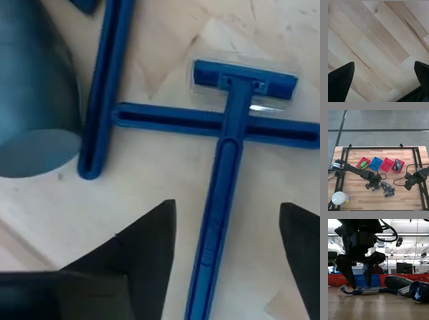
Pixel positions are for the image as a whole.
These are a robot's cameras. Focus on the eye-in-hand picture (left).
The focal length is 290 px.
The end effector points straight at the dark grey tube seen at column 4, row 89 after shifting 86 millimeters to the left and 44 millimeters up.
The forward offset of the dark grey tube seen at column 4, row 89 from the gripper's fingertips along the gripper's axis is 16 millimeters.
